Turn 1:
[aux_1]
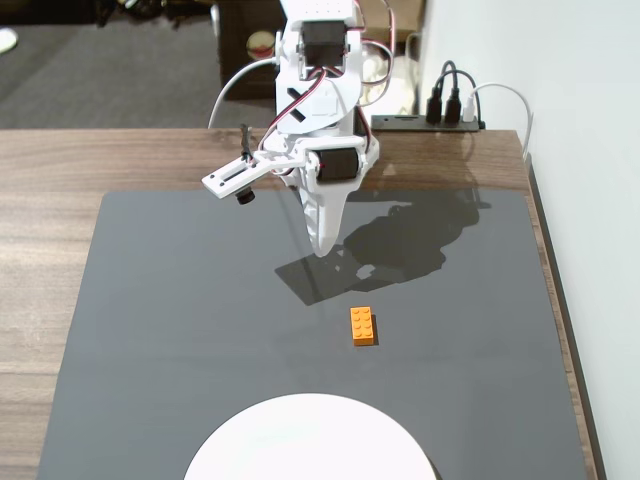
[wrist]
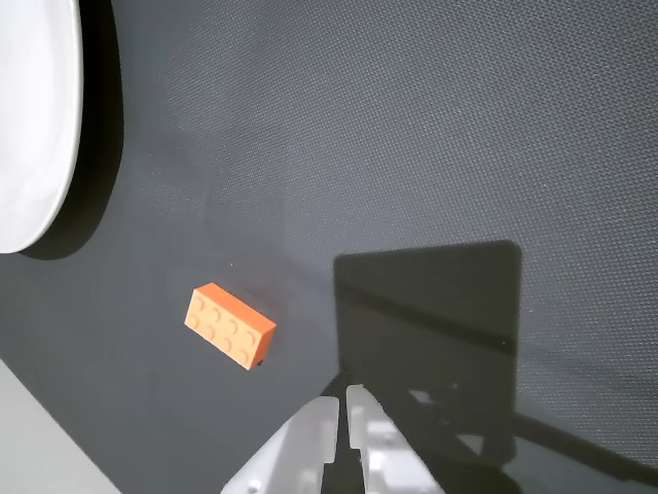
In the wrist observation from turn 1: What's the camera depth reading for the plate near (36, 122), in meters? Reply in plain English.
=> Its depth is about 0.175 meters.
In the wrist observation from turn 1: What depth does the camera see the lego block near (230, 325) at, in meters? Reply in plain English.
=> 0.133 meters or so.
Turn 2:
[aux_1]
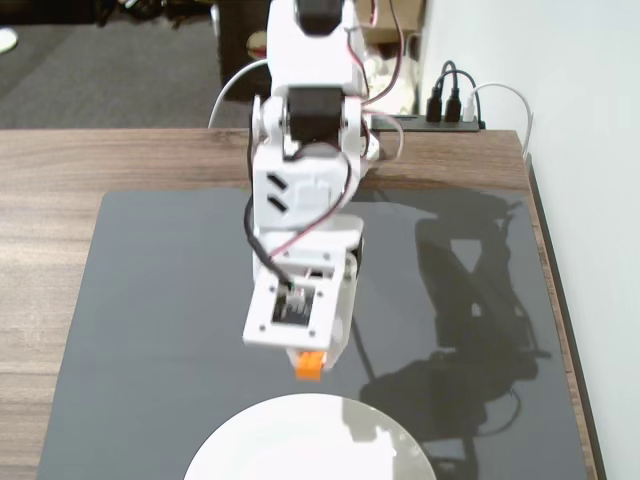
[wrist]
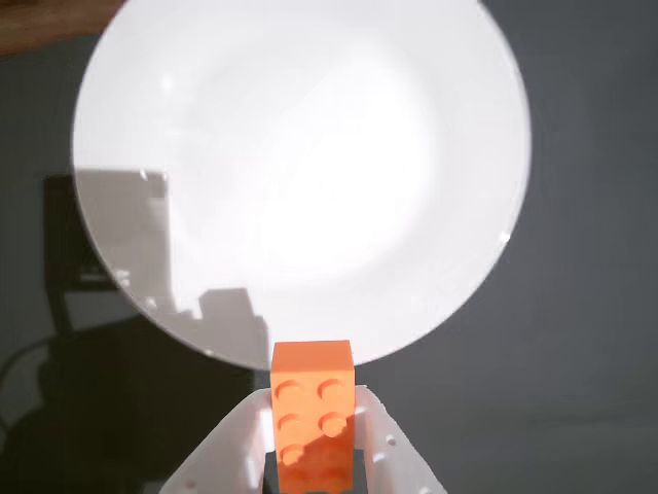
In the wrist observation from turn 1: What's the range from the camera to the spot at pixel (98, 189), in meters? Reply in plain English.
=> 0.174 meters.
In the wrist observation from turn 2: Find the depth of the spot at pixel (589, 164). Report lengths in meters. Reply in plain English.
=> About 0.155 meters.
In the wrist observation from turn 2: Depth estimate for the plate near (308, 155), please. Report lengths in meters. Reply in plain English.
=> Roughly 0.154 meters from the viewpoint.
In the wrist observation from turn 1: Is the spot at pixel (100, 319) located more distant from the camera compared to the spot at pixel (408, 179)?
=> yes
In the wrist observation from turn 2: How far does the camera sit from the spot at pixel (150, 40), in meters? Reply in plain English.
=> Roughly 0.147 meters.
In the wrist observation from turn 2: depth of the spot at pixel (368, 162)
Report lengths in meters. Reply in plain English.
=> Its depth is about 0.154 meters.
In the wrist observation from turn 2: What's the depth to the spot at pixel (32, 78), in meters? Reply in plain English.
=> About 0.166 meters from the camera.
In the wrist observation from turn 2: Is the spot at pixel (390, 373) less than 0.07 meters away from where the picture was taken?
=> no
